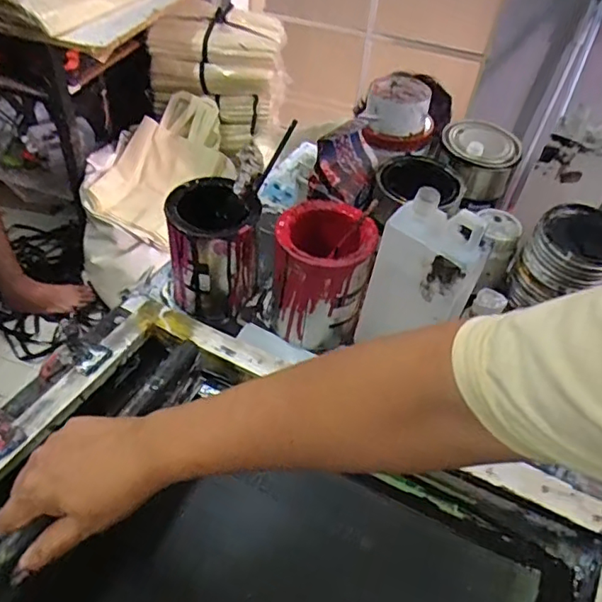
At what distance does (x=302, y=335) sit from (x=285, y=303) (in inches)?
1.96

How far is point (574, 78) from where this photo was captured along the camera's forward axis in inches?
75.03

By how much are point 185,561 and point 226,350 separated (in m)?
0.215

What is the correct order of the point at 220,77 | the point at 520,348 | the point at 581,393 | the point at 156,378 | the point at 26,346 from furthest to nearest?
the point at 220,77 → the point at 26,346 → the point at 156,378 → the point at 520,348 → the point at 581,393

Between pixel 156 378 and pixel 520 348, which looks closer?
pixel 520 348

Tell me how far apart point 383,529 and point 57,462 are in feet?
0.961

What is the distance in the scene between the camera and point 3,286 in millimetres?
1672

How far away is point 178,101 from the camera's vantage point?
1.776 metres

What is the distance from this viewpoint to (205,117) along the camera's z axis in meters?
1.816

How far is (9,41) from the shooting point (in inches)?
56.19

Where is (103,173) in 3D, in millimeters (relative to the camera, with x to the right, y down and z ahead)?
(-626, -404, 1757)

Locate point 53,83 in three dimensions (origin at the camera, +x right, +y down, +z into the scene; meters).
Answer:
(-0.672, -0.589, 1.508)

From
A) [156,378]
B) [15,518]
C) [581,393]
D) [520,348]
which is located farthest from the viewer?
[156,378]

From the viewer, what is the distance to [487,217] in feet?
2.395

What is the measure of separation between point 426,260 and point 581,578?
0.310 meters

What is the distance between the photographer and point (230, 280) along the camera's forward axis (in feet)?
2.178

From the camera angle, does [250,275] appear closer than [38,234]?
Yes

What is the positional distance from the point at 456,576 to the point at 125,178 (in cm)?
161.3

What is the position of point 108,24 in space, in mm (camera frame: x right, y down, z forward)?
(-518, -745, 1497)

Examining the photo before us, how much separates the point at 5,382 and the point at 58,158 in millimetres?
738

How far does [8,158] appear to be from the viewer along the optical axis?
1.796m

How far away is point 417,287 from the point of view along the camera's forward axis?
571 mm

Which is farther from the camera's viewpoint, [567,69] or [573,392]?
[567,69]
